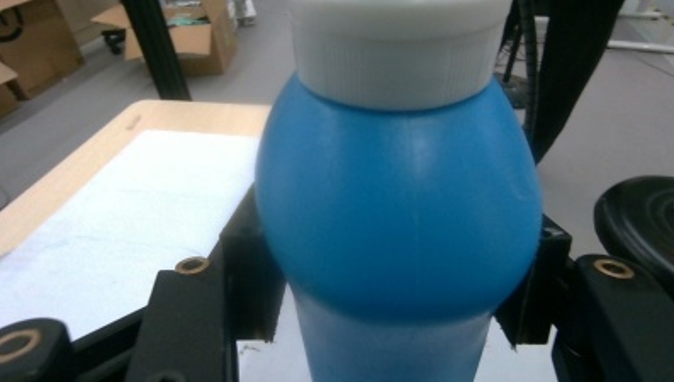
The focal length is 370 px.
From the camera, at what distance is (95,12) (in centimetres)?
264.2

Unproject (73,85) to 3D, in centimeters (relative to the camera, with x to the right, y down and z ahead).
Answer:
(-158.6, -63.5, 221.4)

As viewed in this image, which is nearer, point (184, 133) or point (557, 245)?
point (557, 245)

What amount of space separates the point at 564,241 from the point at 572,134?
1.919 meters

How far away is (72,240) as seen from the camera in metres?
0.368

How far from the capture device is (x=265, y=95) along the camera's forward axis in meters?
1.945

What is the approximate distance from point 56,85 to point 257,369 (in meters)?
2.665

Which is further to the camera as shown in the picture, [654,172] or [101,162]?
[654,172]

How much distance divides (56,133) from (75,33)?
45.51 inches

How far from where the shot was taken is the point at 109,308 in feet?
1.009

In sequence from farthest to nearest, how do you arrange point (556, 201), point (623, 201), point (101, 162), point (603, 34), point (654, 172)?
point (654, 172) → point (556, 201) → point (603, 34) → point (623, 201) → point (101, 162)

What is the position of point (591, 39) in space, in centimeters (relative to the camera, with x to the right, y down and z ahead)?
(73.1, -43.4, 104.0)

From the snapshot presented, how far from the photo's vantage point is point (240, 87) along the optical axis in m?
2.023

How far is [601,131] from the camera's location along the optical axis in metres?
1.673

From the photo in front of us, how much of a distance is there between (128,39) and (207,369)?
2495 millimetres

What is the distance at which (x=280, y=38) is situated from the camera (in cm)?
256.1

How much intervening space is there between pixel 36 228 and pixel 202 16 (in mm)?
2013

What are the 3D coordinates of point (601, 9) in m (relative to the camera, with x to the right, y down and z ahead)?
(0.719, -0.494, 0.983)

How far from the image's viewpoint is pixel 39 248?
362 millimetres

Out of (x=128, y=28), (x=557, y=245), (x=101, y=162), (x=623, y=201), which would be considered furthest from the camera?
(x=128, y=28)

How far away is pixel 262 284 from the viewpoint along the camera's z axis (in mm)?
77

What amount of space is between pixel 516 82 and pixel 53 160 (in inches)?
90.48
